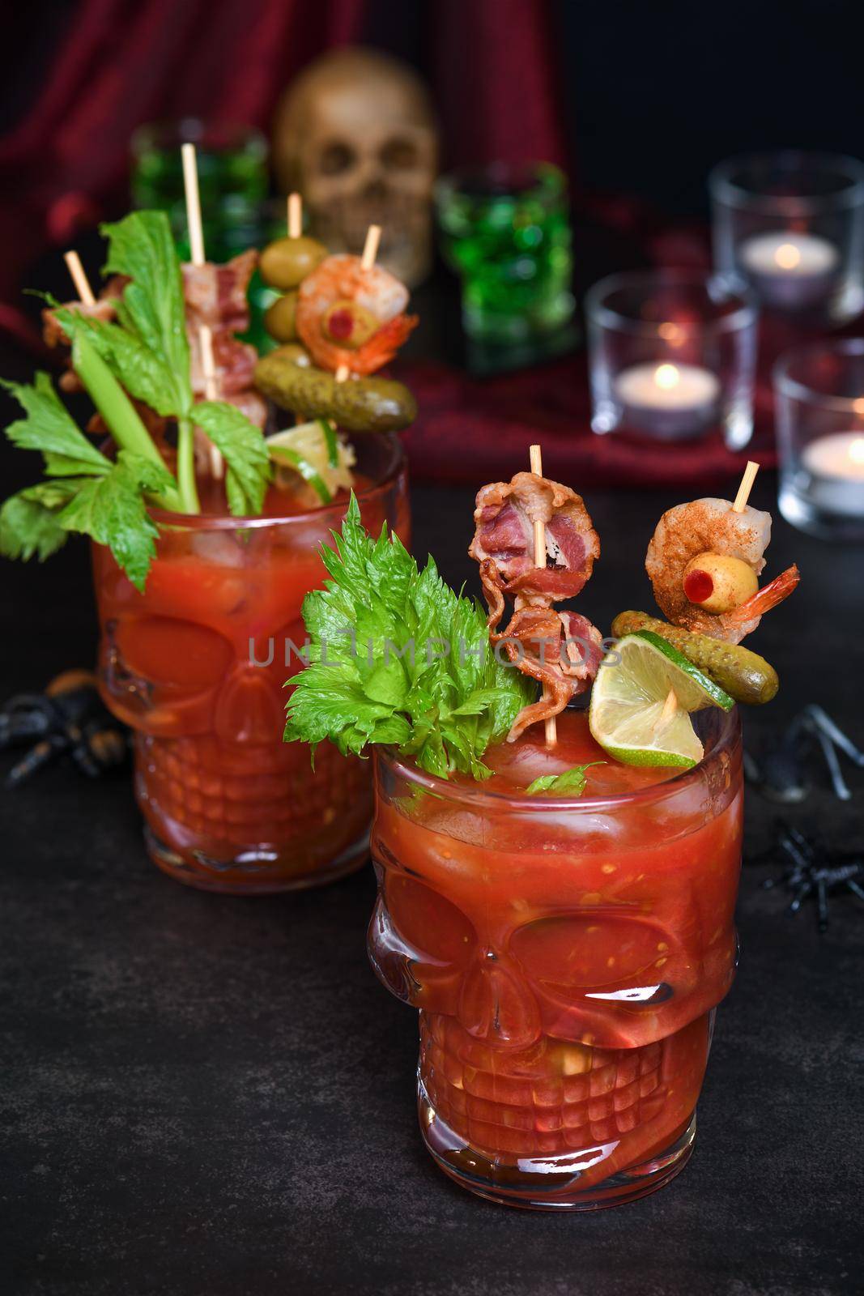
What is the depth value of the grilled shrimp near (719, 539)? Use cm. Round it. 70 centimeters.
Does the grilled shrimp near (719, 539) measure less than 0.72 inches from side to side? No.
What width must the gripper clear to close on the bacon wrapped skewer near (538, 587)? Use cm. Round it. 3 centimeters.
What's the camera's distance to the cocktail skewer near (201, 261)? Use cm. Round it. 86 centimeters.
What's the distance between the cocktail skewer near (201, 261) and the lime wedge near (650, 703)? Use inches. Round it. 10 inches.
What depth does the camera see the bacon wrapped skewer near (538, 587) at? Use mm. 706 millimeters.
